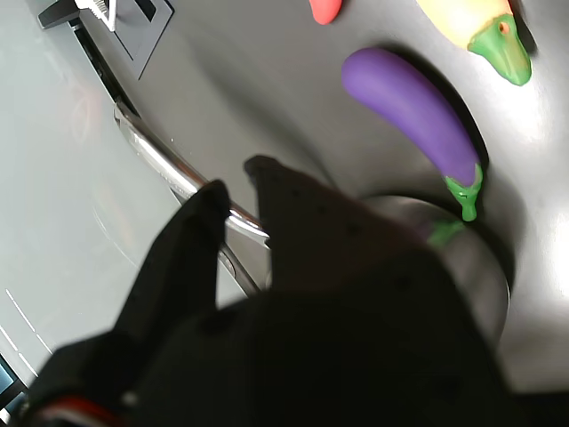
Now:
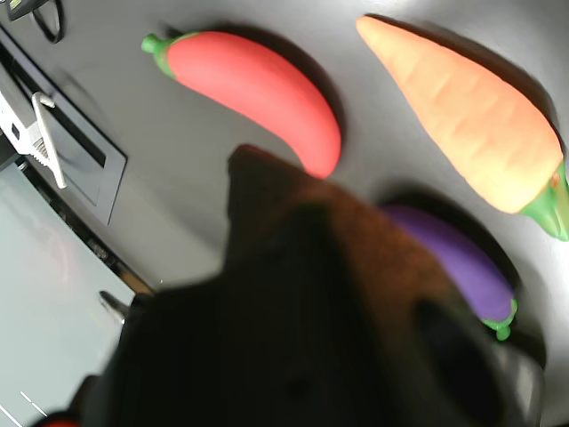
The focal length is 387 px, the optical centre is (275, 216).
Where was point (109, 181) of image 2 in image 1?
[152, 33]
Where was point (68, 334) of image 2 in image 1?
[70, 176]
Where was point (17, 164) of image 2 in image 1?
[71, 24]
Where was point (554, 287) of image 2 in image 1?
[522, 175]
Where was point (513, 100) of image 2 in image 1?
out of view
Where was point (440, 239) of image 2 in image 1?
[410, 77]
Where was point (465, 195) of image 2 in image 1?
[438, 53]
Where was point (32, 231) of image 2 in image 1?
[67, 81]
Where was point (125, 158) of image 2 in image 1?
[172, 11]
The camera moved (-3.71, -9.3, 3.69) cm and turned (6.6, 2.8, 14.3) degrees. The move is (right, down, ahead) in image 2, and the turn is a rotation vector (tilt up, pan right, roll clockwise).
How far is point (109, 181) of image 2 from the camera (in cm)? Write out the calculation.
In image 1: (152, 33)
Lens distortion: too large to triangulate
Depth by eye ≈ 38.3 cm
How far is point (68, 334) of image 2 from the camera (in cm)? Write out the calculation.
In image 1: (70, 176)
Lens distortion: too large to triangulate
Depth by eye ≈ 46.8 cm
